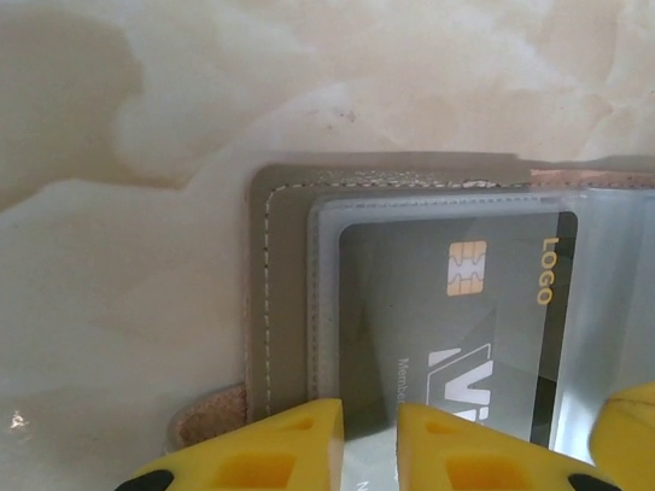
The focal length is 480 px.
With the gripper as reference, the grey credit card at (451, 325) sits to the right.
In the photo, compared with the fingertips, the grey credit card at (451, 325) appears higher.
